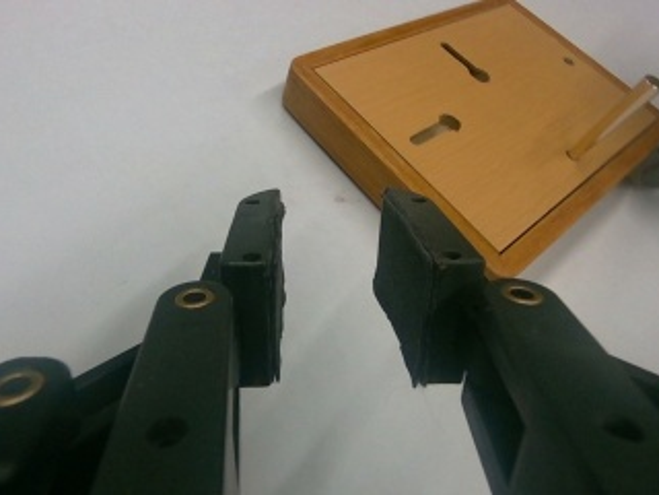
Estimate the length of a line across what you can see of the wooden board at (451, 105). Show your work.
Physical size: about 12.4 cm
Endpoints: (365, 37), (584, 209)
Apparent size = sqrt((584 - 365)^2 + (209 - 37)^2) = 278 px
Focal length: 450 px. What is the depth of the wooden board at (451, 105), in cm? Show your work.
Distance from the camera = focal length * physical size / apparent size = 450 * 12.4 / 278 = 20.1 cm
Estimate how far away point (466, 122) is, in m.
0.196
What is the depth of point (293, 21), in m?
0.240
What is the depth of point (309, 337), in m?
0.146
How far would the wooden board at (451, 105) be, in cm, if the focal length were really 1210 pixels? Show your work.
Distance from the camera = focal length * physical size / apparent size = 1210 * 12.4 / 278 = 54.0 cm
